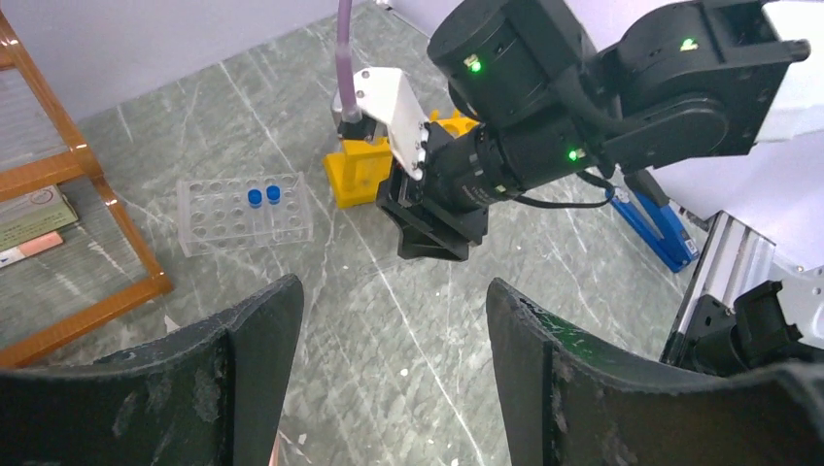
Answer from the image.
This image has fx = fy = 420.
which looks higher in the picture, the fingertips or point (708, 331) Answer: In the picture, the fingertips appear higher than point (708, 331).
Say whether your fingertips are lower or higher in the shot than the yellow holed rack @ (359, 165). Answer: In the shot, the fingertips appear lower than the yellow holed rack @ (359, 165).
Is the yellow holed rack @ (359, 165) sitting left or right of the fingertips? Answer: It's left for the yellow holed rack @ (359, 165).
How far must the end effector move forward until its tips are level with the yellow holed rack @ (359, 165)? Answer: Still 11.1 in.
